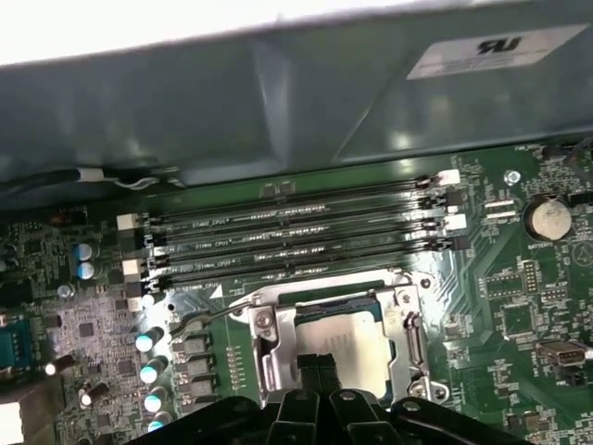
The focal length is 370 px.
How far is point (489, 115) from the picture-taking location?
0.420 feet

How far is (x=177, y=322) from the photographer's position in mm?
179

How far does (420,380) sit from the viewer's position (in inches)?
6.99

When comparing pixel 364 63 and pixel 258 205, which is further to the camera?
pixel 258 205

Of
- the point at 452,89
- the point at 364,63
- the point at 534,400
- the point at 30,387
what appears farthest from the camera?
the point at 534,400

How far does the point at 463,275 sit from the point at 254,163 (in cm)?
11.8

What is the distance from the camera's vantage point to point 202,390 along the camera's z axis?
17.3 centimetres

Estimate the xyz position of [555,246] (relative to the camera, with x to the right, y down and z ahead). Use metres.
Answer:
(0.133, 0.010, 0.186)

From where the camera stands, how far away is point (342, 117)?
10.6cm

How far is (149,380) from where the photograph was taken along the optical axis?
17.1 cm

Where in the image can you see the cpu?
[357, 341]

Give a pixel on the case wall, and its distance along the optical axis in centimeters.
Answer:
[278,92], 8.2 centimeters

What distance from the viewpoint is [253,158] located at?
0.148m

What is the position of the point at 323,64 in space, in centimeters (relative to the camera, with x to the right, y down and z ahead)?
(0.6, -3.1, 7.1)

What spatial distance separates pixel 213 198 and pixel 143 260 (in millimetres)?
43

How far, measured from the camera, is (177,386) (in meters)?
0.179

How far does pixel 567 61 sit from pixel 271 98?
70 millimetres

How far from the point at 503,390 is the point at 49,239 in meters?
0.238

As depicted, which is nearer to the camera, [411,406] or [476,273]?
[411,406]
